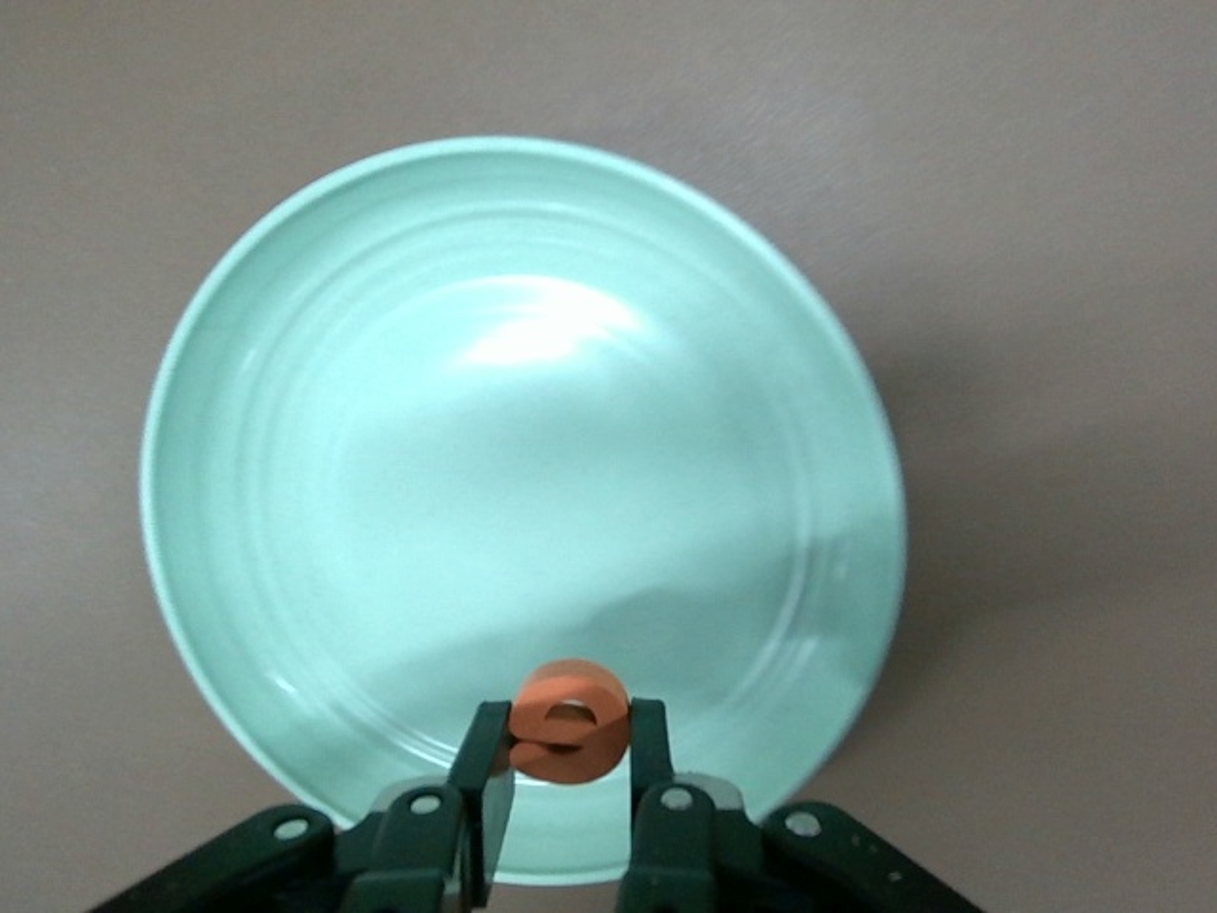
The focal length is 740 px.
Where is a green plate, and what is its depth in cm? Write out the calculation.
Position in the image: (514, 440)
Edges: (141, 486), (900, 472)
Apparent span = sqrt((900 - 141)**2 + (486 - 472)**2) = 759 px
Actual span ~ 19.4 cm
Distance = focal length * actual span / apparent span = 740 * 19.4 / 759 = 18.9 cm
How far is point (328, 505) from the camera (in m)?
0.211
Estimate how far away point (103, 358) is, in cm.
21.7
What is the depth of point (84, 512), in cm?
22.9
